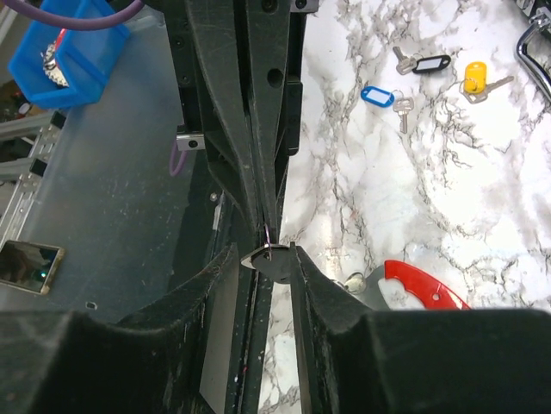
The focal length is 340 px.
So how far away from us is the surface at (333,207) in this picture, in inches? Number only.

16.1

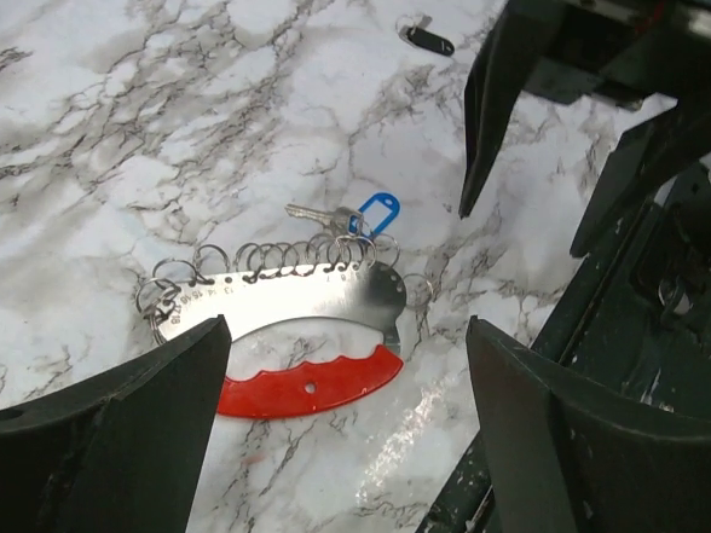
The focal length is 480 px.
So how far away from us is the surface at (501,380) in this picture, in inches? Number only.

4.5

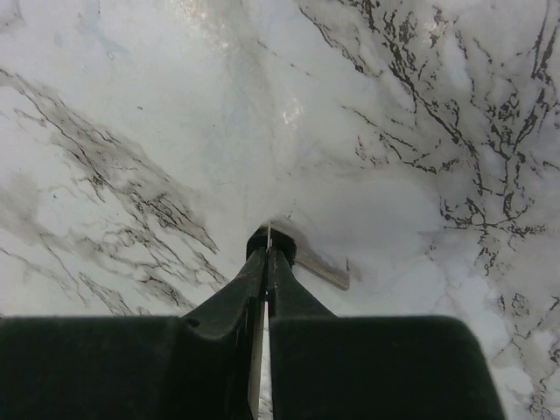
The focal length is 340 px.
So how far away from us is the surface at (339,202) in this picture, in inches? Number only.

5.6

